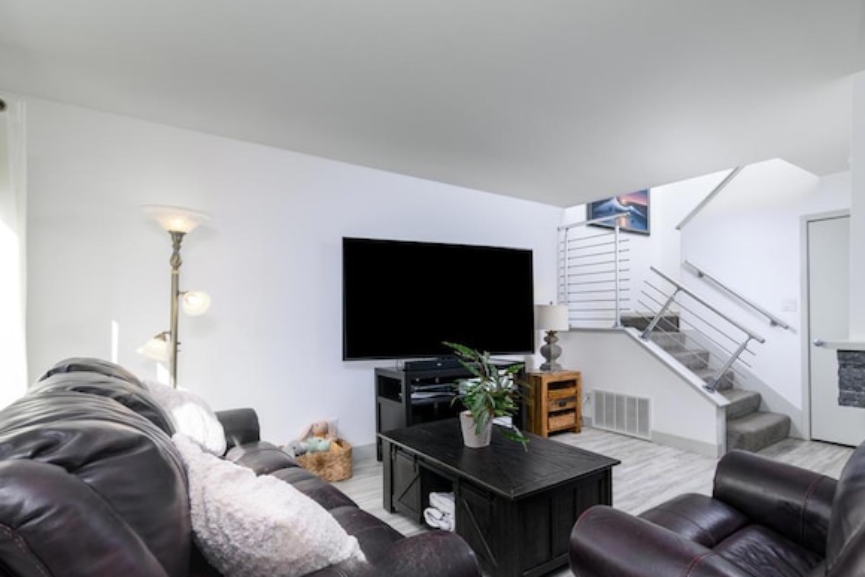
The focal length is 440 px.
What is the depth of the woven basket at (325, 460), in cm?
306.6
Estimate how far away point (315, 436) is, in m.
3.252
